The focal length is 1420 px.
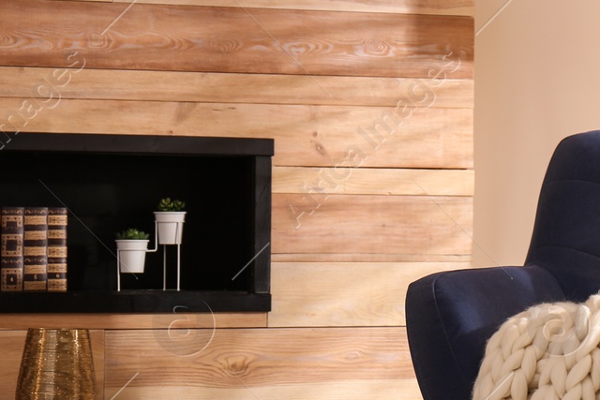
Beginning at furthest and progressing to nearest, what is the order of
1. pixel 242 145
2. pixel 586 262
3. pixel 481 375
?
pixel 242 145, pixel 586 262, pixel 481 375

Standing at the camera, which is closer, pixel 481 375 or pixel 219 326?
pixel 481 375

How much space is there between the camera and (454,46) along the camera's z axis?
3695mm

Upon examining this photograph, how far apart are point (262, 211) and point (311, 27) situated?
19.1 inches

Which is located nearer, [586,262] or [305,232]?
[586,262]

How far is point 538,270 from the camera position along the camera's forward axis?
278 cm

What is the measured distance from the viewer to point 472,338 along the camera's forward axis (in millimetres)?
2442

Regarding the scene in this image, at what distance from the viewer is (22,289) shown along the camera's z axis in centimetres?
351

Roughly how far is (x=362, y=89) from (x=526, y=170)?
2.32 feet

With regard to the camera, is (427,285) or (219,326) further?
(219,326)

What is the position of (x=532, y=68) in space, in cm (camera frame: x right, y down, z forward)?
(67, -38, 410)

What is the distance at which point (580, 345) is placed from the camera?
2186 millimetres

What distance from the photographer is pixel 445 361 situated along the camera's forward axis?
2460 millimetres

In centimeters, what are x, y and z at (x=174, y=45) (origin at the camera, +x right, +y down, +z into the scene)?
(-31, -38, 354)

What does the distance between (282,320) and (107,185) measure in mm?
600

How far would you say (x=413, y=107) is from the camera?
3.67m

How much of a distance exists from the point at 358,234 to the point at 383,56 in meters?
0.46

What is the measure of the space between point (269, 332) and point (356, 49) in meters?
0.75

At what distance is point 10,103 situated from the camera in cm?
345

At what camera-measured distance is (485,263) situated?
4057 mm

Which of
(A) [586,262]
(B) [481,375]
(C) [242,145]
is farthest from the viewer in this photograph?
(C) [242,145]

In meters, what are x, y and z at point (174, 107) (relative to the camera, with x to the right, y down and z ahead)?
(-0.31, -0.23, 3.54)

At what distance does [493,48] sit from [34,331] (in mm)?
1585
